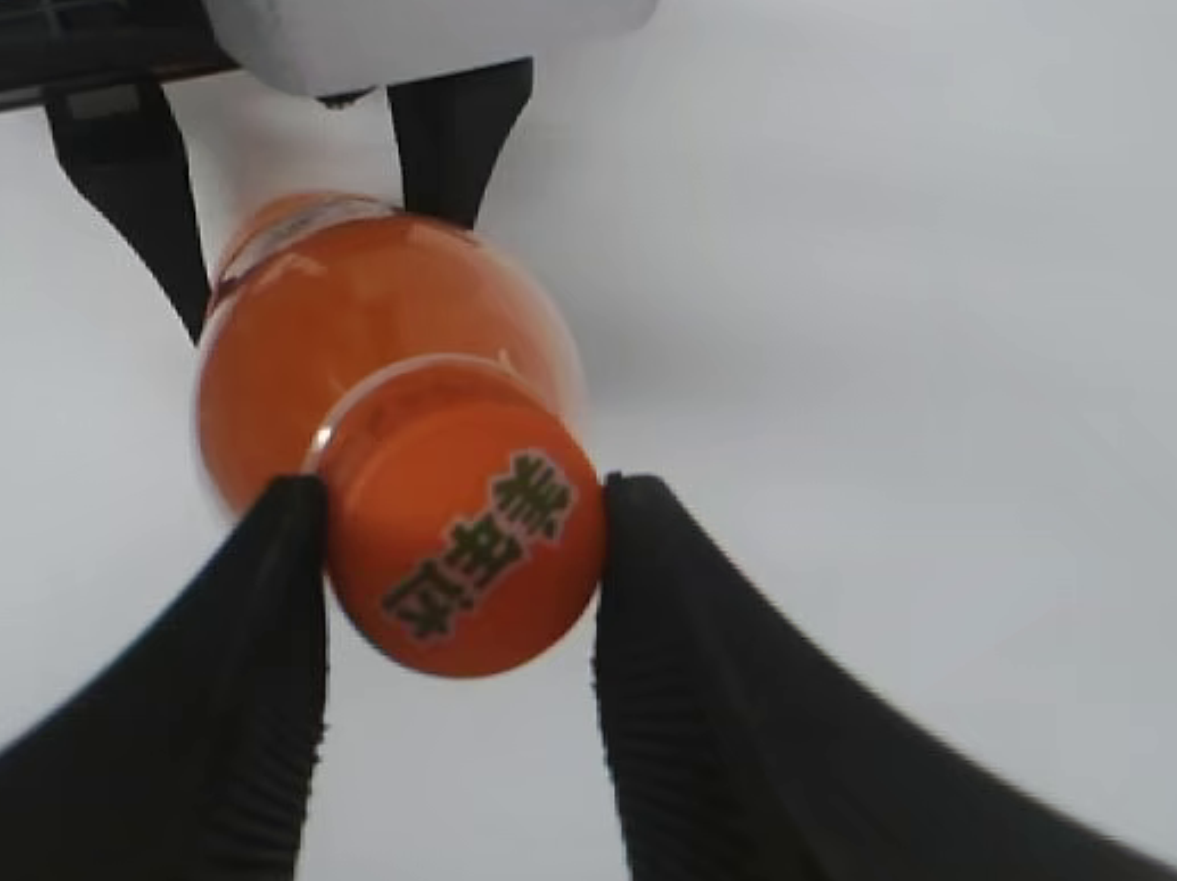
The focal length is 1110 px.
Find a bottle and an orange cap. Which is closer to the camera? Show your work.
Bottle: pixel (385, 358), depth ≈ 14.5 cm
Orange cap: pixel (465, 536), depth ≈ 11.7 cm
Comparison: 11.7 < 14.5
Closer to the camera: orange cap
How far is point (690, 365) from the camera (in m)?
0.38
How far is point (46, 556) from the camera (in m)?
0.34
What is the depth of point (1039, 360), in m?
0.41
